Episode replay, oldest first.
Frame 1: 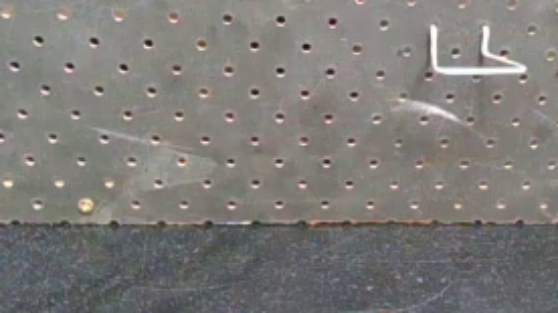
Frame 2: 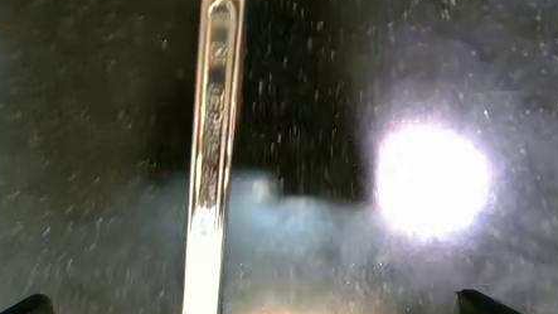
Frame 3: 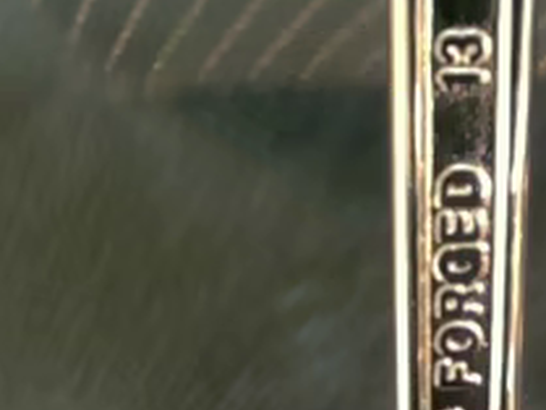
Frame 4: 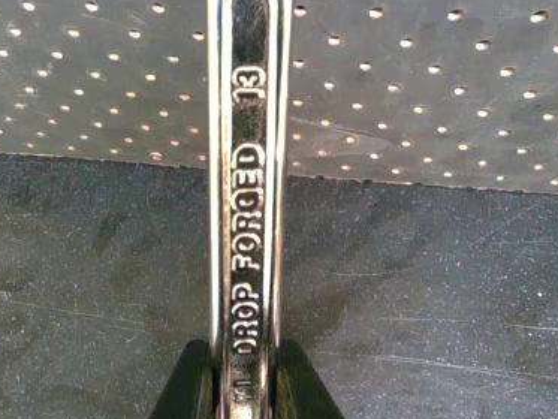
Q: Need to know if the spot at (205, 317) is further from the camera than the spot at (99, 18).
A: Yes
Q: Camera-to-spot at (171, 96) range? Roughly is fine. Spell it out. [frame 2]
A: Thirteen centimetres
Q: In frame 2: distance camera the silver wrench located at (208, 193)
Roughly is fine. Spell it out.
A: Fourteen centimetres
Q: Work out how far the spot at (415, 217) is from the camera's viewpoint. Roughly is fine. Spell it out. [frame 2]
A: Fourteen centimetres
